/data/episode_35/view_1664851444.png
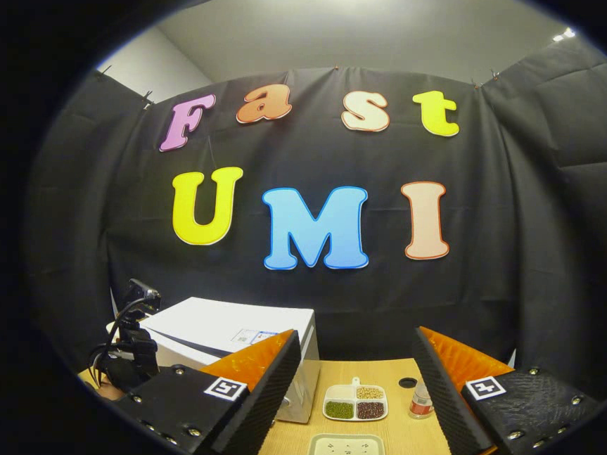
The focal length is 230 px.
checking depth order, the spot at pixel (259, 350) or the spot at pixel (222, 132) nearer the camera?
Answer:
The spot at pixel (259, 350)
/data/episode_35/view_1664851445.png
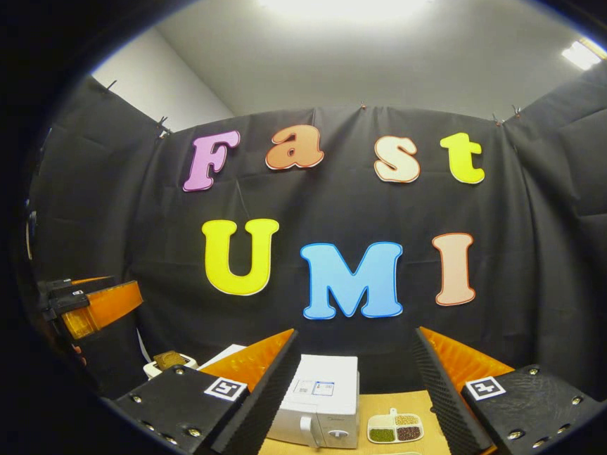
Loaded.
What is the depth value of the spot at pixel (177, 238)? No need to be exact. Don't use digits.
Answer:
Eight hundred thirty-eight millimetres
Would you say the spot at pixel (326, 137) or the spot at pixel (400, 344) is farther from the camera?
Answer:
The spot at pixel (326, 137)
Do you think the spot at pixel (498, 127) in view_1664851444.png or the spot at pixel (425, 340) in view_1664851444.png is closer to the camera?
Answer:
The spot at pixel (425, 340) in view_1664851444.png
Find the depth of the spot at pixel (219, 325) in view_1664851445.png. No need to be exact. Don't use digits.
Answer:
Seven hundred fifty-one millimetres
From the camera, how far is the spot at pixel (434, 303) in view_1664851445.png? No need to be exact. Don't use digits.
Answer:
Six hundred forty-four millimetres
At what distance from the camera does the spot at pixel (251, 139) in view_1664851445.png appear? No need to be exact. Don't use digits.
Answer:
Eight hundred ninety-two millimetres
